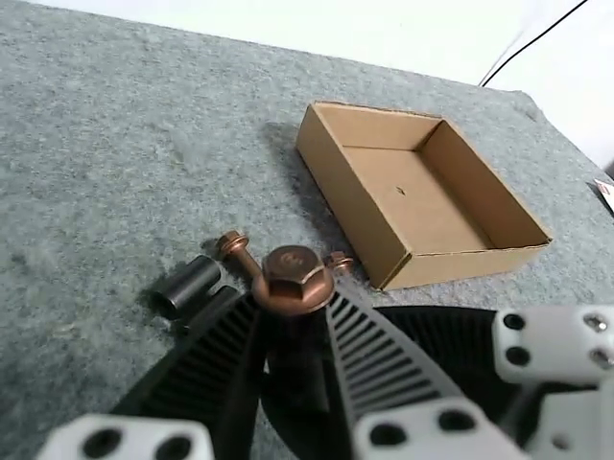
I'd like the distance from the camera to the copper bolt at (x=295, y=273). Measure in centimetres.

The copper bolt at (x=295, y=273) sits about 10.3 centimetres away.

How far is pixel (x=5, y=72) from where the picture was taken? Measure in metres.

0.278 metres, roughly.

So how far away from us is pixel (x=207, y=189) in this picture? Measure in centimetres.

Around 27.3 centimetres.

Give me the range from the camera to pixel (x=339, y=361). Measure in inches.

It's 3.5 inches away.

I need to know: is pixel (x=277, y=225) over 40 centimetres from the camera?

No

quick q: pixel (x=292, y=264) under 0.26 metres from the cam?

Yes

